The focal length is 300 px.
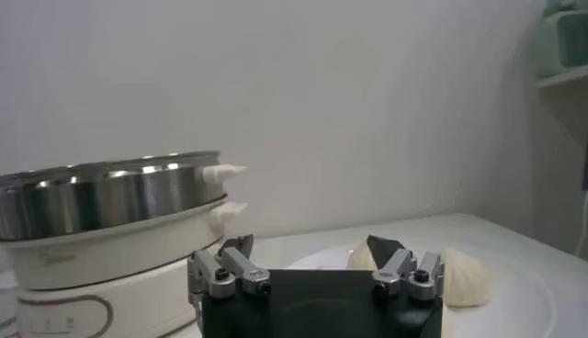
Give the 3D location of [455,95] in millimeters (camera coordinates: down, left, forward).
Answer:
(-177, -375, 710)

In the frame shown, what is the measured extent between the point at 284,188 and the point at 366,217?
21.1cm

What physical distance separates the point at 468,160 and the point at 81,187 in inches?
30.37

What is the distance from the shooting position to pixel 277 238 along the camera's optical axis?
0.732 meters

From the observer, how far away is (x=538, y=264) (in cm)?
44.1

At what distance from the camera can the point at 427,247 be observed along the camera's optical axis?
55.1 centimetres

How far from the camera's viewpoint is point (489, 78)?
710mm

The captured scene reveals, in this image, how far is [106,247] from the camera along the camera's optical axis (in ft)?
1.025

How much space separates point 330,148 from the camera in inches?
28.25

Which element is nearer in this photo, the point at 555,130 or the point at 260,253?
the point at 260,253

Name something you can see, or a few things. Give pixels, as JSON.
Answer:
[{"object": "steamer", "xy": [101, 198]}, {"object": "baozi", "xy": [469, 275]}]

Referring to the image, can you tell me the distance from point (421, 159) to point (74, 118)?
797 mm

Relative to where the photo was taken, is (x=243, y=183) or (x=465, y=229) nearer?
(x=465, y=229)

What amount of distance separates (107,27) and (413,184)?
76.7cm

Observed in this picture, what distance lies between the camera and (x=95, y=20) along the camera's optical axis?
626 mm

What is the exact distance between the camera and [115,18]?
62.8cm

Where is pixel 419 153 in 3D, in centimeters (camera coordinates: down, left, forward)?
(-4.0, -29.4, 72.4)
